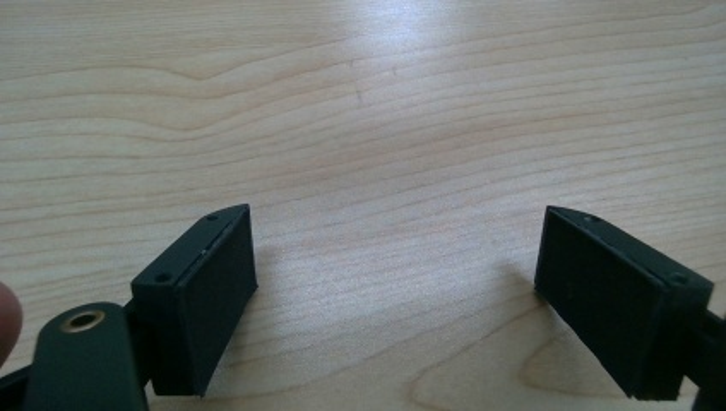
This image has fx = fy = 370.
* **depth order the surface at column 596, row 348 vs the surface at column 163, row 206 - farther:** The surface at column 163, row 206
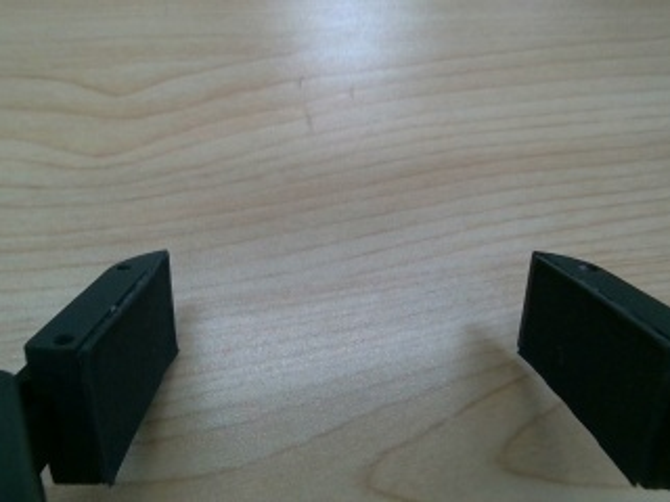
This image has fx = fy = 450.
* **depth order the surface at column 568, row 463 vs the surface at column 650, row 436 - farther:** The surface at column 568, row 463
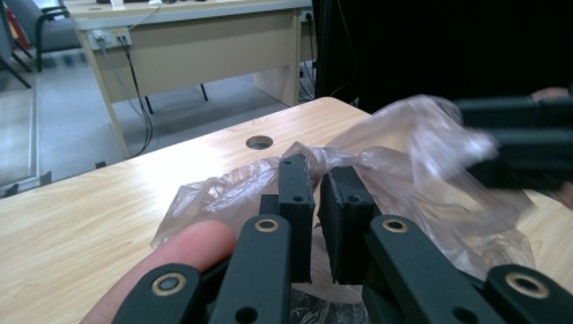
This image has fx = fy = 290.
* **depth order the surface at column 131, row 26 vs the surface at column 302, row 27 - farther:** The surface at column 302, row 27
